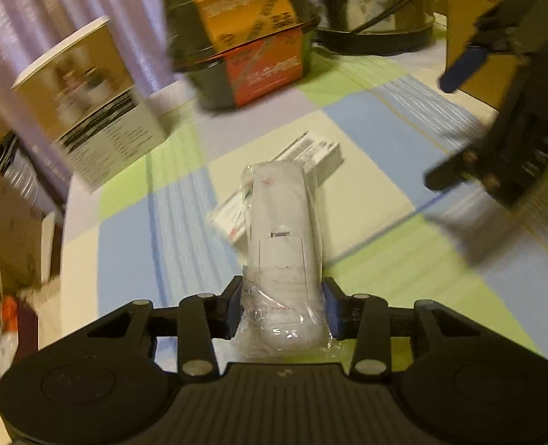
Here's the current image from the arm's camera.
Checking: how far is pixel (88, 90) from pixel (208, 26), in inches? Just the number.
5.9
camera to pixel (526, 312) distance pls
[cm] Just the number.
13.6
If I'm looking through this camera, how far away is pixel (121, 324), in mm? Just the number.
83
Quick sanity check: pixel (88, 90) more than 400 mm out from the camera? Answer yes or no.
No.
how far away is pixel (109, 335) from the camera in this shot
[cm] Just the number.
7.7
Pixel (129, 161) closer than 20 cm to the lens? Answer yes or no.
No.
